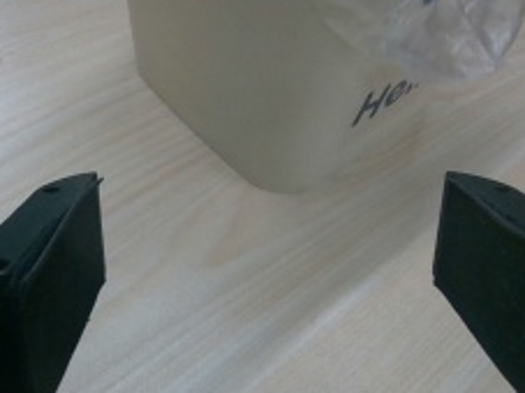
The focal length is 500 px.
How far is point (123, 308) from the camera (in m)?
0.209
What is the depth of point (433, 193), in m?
0.263
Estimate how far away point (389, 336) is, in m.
0.211
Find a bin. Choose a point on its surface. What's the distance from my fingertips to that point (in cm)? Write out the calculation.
Where the fingertips would meet: at (279, 200), depth ≈ 11.2 cm
Bin: at (320, 1), depth ≈ 16.0 cm
Ahead = object depth - fingertip depth = 16.0 - 11.2 = 4.8 cm
Right of the fingertips ≈ 1.8 cm
Down from the fingertips ≈ -6.1 cm
Straight-line distance = √(ahead² + right² + down²) = √(4.8² + 1.8² + (-6.1)²) = 8.0 cm
